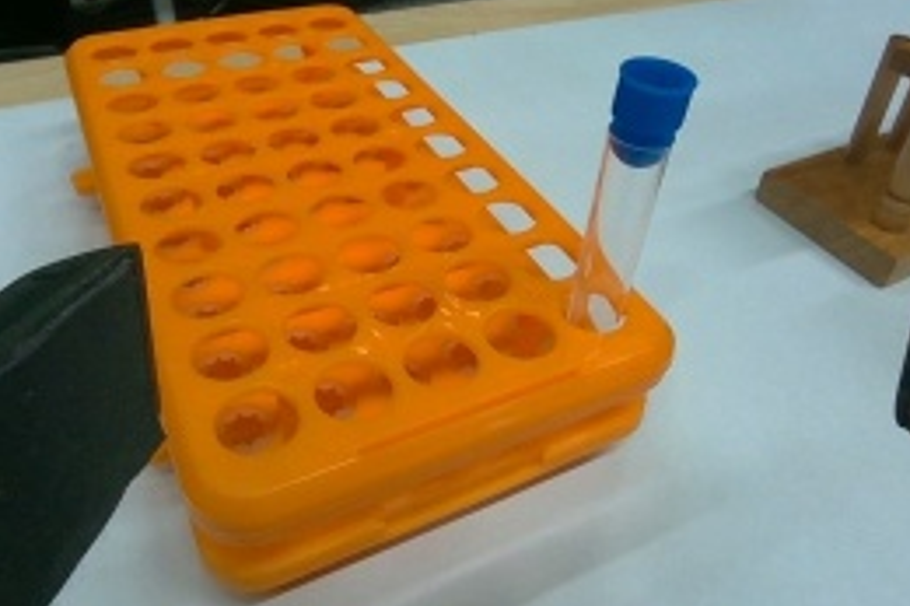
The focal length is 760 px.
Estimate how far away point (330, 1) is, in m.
2.056
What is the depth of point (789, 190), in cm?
31.9
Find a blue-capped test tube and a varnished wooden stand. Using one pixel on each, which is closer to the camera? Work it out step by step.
Blue-capped test tube: at (659, 82), depth ≈ 16.1 cm
Varnished wooden stand: at (848, 194), depth ≈ 31.5 cm
Comparison: 16.1 < 31.5
Answer: blue-capped test tube
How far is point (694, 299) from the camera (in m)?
0.281
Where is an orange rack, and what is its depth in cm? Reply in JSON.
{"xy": [386, 387], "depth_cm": 17.9}
